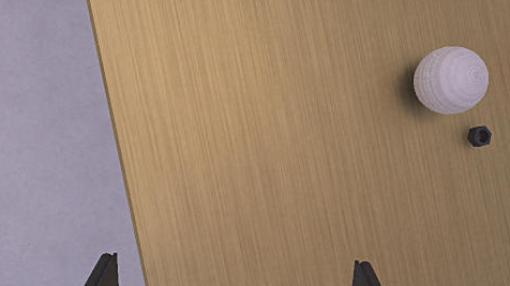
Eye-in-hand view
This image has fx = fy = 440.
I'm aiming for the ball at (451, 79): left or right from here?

right

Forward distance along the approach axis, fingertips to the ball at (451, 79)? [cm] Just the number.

16.7

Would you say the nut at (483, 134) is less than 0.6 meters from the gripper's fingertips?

yes

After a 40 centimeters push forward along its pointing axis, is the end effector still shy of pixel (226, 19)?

no

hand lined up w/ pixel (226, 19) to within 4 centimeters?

no

